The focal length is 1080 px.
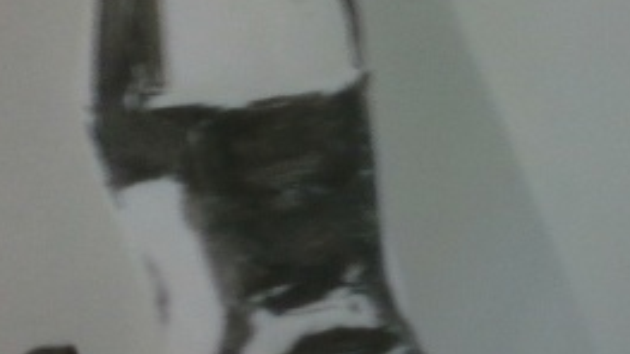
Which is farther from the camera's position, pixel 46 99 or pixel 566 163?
pixel 566 163

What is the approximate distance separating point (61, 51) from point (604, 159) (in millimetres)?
136

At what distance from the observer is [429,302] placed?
0.263 m

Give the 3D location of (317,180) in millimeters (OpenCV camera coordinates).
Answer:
(0, 1, 195)

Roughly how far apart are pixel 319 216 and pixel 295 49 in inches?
1.22

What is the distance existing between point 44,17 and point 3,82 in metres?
0.015

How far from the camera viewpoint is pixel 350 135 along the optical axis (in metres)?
0.199

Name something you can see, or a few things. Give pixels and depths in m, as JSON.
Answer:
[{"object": "shoe", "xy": [262, 233], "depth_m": 0.192}]

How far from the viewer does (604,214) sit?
27.6 centimetres

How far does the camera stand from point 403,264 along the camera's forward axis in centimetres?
25.9

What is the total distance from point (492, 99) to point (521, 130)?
0.45 inches

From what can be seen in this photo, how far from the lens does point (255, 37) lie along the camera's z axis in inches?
7.76

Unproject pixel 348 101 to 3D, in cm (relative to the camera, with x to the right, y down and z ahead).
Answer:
(0.6, -1.4, 20.1)

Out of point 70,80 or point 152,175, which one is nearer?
point 152,175

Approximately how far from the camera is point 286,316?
18.6cm

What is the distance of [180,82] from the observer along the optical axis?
0.195 meters

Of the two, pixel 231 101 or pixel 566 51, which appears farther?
pixel 566 51

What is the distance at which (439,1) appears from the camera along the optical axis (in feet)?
0.820
